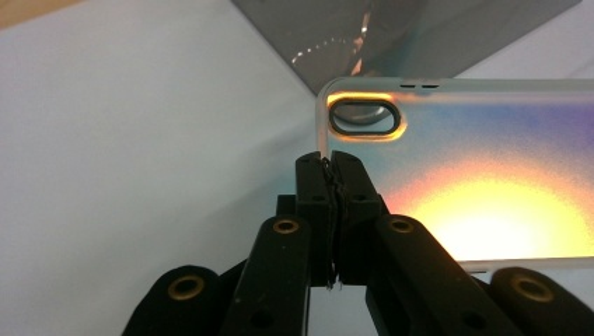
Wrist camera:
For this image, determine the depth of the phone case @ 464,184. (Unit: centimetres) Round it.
15 centimetres
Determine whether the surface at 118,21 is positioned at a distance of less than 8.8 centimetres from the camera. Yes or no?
no
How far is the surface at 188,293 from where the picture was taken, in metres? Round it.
0.06 metres
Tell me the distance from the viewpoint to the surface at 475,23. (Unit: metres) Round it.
0.21 metres
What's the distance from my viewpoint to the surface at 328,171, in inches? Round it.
4 inches
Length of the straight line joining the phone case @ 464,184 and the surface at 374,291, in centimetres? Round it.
10 centimetres
